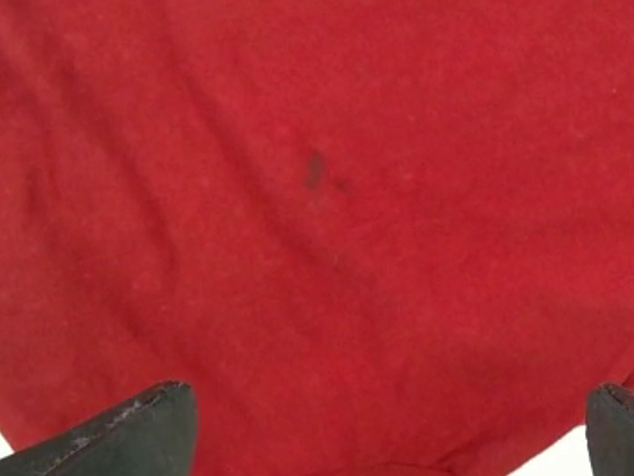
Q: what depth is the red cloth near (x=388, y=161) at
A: By my estimate, the red cloth is 296 mm from the camera.
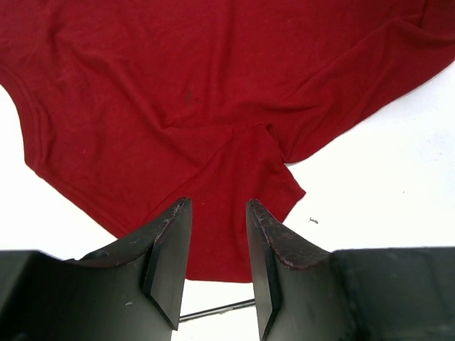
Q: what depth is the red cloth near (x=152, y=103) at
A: By my estimate, the red cloth is 352 mm from the camera.
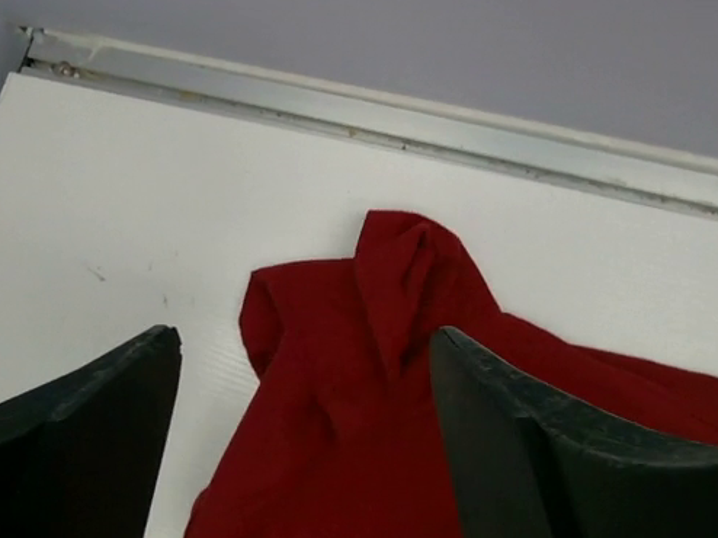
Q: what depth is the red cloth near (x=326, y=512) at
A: By my estimate, the red cloth is 334 mm from the camera.
